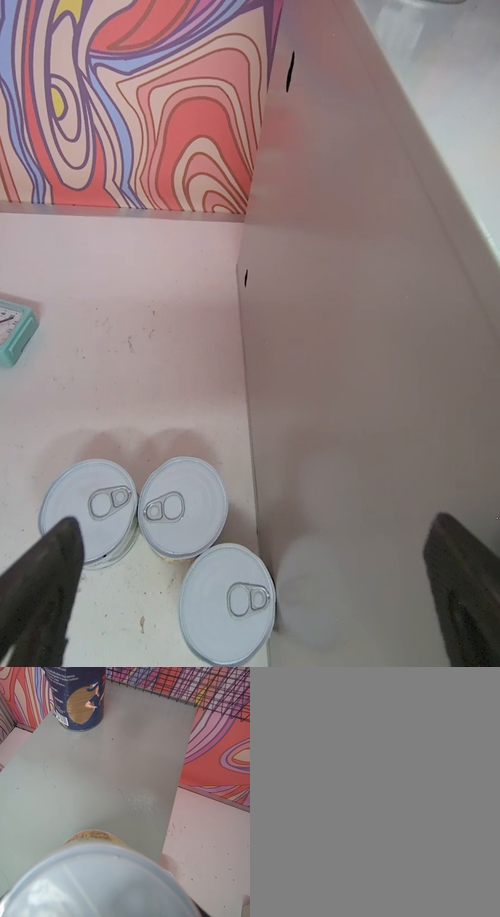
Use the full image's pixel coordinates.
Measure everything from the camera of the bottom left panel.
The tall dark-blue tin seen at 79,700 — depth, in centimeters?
15.6 centimeters
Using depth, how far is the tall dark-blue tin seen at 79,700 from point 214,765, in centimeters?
52.3 centimeters
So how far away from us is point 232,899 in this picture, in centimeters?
49.6 centimeters
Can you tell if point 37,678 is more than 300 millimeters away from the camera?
yes
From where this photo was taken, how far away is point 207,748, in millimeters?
510 millimeters
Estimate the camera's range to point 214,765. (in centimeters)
55.3 centimeters
